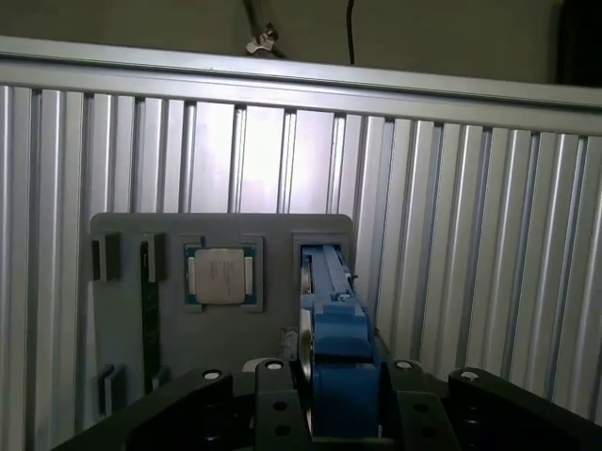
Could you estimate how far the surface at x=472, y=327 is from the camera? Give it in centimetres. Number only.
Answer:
30.3
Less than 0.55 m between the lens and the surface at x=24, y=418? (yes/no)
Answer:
yes
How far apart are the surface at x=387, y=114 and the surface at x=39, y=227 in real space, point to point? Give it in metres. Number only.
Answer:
0.288
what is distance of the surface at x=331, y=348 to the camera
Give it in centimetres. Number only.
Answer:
12.6
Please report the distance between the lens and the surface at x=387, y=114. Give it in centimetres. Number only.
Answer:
28.8
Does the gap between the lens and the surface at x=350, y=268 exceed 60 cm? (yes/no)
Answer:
no
